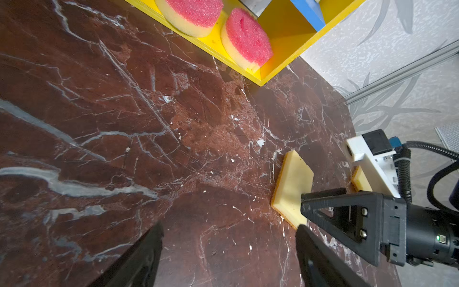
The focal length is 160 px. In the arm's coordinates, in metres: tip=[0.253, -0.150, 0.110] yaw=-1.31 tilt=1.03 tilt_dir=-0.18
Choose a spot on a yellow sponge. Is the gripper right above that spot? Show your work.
Yellow sponge: pixel (292, 189)
Spot straight below the gripper: (170, 229)
Gap right in the image: about 0.194 m
Gap up in the image: about 0.053 m
Image right, in the arm's axes = (cos(yaw), sin(yaw)) = (cos(-1.31), sin(-1.31)) = (0.258, -0.966)
Image up, in the arm's axes = (-sin(yaw), cos(yaw)) = (0.966, 0.258)
Move = gap right * image right + gap up * image up = 0.194 * (0.258, -0.966) + 0.053 * (0.966, 0.258) = (0.101, -0.174) m
Target = tip + move = (0.253, -0.150) + (0.101, -0.174) = (0.354, -0.324) m
Length of the move = sqrt(0.101^2 + (-0.174)^2) = 0.201 m
Lined up (within 0.02 m)? 0.201 >= 0.02, so no
